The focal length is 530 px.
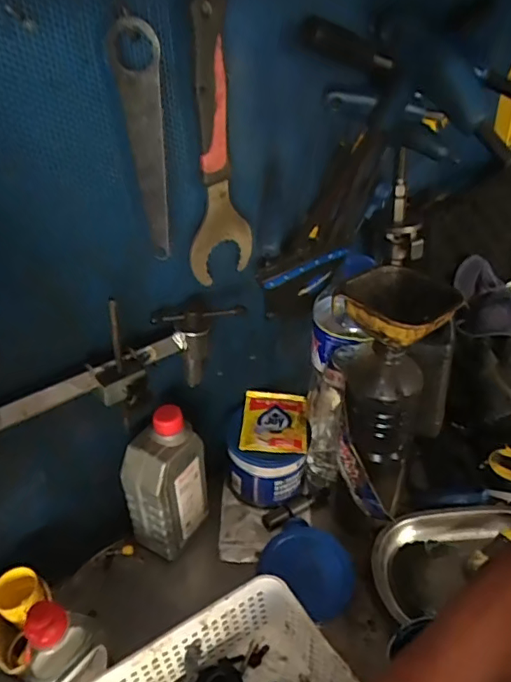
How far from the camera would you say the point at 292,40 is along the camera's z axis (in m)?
0.486

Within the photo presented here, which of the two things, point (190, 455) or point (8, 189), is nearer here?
point (8, 189)

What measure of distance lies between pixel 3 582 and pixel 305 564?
31.2cm

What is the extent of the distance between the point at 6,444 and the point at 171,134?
1.025ft

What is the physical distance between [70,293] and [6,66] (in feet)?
0.616

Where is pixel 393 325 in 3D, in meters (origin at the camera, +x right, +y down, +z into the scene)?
(0.114, -0.013, 0.439)

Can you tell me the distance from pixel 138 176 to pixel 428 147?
0.911 ft

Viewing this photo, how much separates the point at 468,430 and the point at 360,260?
336 mm

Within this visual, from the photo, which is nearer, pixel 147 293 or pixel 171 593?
pixel 147 293

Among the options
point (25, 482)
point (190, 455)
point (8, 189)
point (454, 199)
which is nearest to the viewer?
point (8, 189)

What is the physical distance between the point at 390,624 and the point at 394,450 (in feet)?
0.593

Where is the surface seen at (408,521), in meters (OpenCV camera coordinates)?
(0.179, 0.211, 0.616)

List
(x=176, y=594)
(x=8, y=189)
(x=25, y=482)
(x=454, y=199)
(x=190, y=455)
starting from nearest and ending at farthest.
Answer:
(x=8, y=189), (x=25, y=482), (x=190, y=455), (x=176, y=594), (x=454, y=199)

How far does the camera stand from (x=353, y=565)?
0.598 metres

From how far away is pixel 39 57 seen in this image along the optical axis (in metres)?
0.405

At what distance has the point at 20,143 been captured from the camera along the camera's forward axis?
43.8cm

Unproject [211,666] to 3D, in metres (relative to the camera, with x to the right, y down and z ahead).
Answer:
(-0.041, 0.308, 0.499)

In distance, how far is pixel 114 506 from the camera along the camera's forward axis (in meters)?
0.597

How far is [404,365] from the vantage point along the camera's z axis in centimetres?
52.3

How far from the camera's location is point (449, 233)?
0.748 metres

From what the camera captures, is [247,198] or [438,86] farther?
[247,198]

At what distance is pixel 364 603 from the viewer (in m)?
0.564

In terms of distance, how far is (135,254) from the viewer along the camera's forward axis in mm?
490
